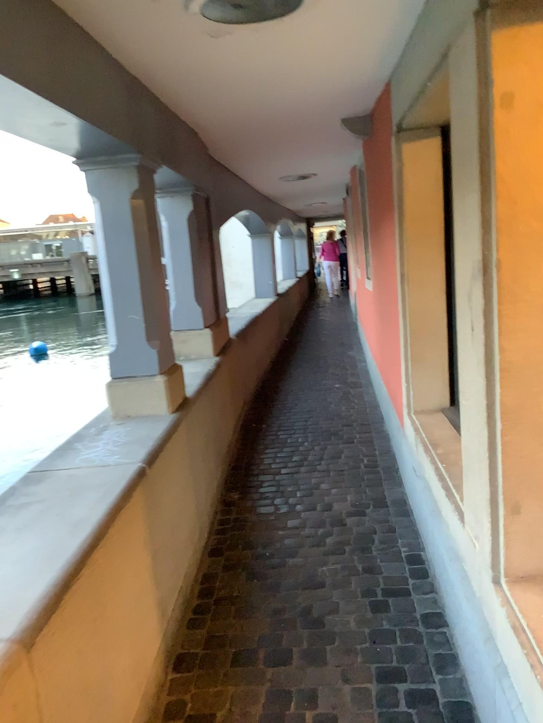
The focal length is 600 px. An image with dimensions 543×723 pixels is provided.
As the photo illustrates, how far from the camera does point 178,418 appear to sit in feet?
8.84

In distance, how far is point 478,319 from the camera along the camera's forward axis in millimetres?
1478

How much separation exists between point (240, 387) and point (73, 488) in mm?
2787

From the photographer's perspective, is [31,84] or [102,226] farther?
[102,226]

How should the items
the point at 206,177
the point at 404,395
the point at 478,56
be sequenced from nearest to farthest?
the point at 478,56
the point at 404,395
the point at 206,177

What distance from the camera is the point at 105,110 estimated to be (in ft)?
6.54

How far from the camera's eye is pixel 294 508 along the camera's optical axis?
3.18 meters

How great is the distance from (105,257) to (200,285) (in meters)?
1.45

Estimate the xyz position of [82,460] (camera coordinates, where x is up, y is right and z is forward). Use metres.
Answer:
(-0.37, -0.66, 2.12)

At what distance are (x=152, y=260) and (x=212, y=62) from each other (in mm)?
831

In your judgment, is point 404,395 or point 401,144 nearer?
point 401,144

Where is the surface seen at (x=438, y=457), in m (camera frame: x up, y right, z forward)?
(-0.44, 0.71, 2.54)

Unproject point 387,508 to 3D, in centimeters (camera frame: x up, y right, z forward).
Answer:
(-79, 60, 308)

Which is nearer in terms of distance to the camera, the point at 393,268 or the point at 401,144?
the point at 401,144

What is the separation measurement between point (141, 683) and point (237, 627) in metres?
0.54

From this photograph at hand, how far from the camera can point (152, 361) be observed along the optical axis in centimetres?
269

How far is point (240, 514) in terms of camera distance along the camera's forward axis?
125 inches

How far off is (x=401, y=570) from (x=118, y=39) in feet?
7.42

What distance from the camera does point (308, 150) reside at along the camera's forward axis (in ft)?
14.7

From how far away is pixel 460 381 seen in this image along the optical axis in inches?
63.7

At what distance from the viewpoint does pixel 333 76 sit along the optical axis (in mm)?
2691

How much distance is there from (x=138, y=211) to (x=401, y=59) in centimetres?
124

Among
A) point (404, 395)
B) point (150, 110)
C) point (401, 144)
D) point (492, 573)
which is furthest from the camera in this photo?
point (404, 395)
